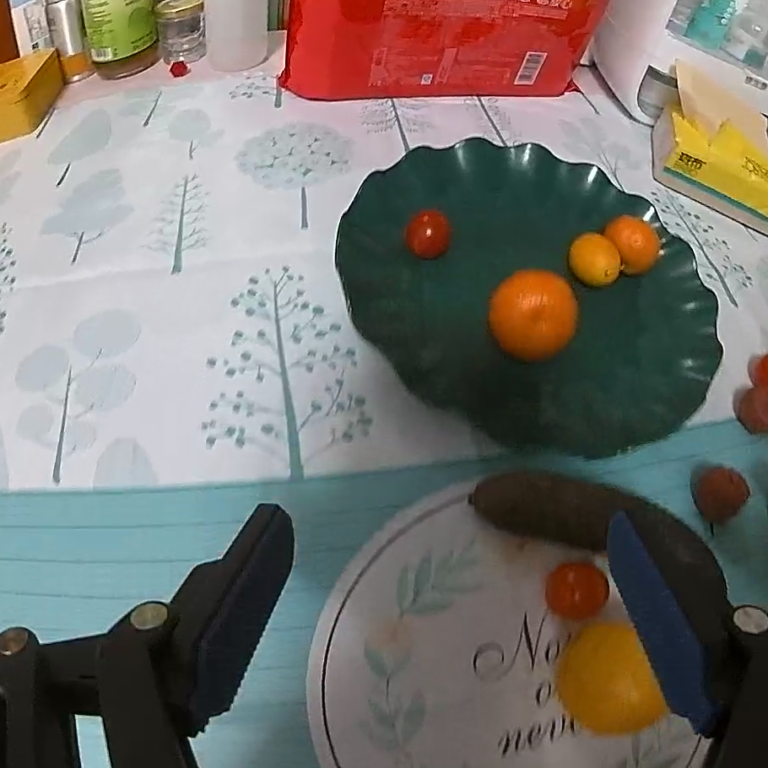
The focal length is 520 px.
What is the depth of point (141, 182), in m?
0.308
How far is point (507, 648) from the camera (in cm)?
20.7
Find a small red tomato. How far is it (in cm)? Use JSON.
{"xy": [576, 586], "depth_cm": 20.6}
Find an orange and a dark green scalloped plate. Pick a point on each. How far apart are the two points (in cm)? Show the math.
Orange: at (533, 308), depth ≈ 26.0 cm
Dark green scalloped plate: at (637, 369), depth ≈ 28.9 cm
Gap across the image ≈ 7.4 cm
Depth gap = 28.9 − 26.0 = 2.9 cm
Straight-line distance = √(gap across the image² + depth gap²) = √(7.4² + 2.9²) = 7.9 cm
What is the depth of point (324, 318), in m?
0.278
